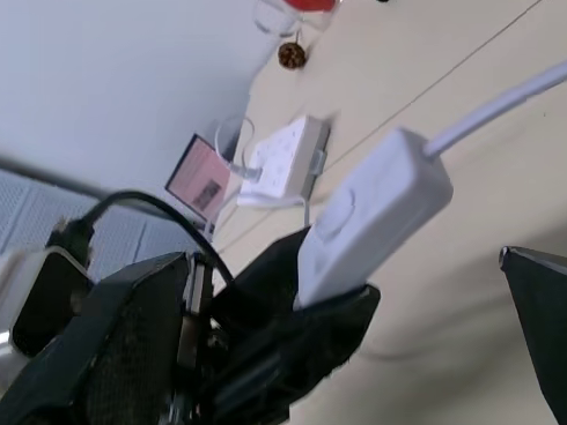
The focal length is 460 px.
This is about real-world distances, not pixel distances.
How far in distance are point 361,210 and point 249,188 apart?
45.6 centimetres

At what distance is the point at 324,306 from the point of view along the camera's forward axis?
4.98 inches

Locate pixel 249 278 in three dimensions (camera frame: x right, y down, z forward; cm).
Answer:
(-1.3, 2.6, 17.6)

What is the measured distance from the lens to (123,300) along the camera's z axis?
0.233 feet

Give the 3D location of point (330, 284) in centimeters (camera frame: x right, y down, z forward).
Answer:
(1.3, 2.0, 12.6)

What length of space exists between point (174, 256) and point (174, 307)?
11 mm

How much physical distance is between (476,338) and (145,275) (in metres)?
0.172

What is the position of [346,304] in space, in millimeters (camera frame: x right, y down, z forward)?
(17, 25, 125)

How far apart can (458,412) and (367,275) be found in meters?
0.116

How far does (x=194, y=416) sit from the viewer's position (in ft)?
0.508

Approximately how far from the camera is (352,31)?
1.709ft

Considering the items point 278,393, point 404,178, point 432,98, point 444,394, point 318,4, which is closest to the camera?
point 404,178

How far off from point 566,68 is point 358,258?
65mm

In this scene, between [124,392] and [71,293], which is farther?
[71,293]

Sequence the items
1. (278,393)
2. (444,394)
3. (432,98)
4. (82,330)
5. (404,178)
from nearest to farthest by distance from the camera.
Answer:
(82,330) → (404,178) → (278,393) → (444,394) → (432,98)

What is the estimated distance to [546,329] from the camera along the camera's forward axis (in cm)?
8.1

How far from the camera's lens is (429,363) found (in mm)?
222

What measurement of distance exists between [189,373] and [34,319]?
0.053 m

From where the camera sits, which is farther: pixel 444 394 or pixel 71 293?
pixel 444 394

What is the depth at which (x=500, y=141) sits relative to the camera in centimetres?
23.6

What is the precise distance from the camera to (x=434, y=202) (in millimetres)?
105

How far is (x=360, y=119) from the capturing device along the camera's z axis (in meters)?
0.413
